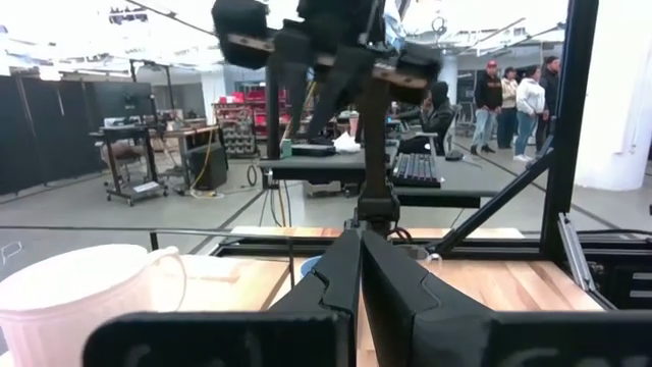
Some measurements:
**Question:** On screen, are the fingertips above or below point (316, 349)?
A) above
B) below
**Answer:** A

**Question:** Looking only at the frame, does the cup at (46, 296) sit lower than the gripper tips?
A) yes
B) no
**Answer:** A

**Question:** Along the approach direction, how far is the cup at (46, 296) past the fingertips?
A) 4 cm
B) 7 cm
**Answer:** B

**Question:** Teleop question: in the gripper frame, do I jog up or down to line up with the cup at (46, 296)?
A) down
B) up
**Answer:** A

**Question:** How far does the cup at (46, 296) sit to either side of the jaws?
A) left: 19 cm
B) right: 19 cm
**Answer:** A

